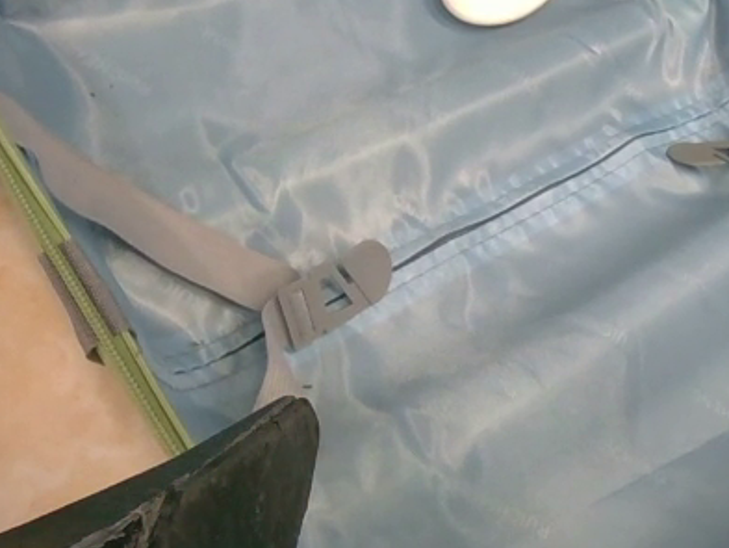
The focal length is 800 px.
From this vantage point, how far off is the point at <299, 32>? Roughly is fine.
43 cm

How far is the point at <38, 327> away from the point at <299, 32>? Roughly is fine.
19 cm

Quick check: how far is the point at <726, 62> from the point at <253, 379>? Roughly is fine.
32 cm

